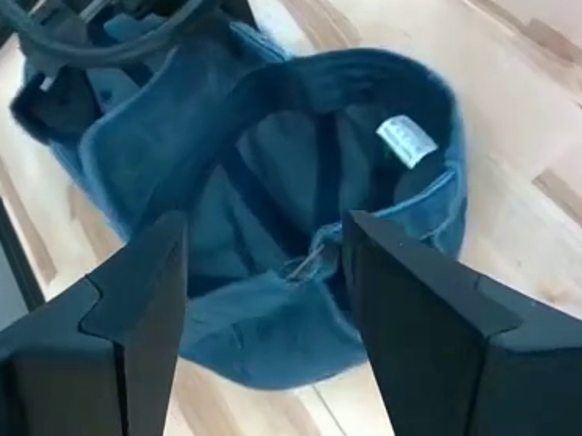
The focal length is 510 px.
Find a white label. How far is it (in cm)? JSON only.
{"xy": [407, 140], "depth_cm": 26.2}
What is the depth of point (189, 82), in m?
0.331
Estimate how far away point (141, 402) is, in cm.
6.9
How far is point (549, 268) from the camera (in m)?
0.254
